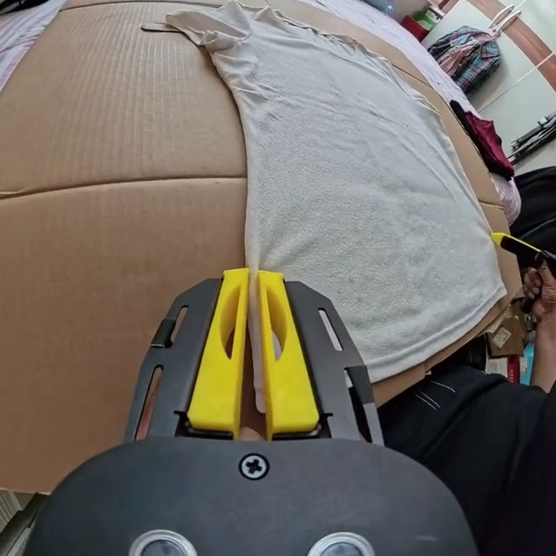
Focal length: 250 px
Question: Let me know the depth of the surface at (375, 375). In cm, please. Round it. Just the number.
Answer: 25

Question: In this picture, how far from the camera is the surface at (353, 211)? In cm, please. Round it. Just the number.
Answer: 28

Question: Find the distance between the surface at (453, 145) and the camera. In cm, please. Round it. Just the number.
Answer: 49

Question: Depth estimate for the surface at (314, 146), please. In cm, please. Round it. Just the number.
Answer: 29

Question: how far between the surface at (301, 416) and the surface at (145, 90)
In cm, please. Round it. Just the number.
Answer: 34

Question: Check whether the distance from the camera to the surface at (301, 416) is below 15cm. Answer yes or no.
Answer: yes

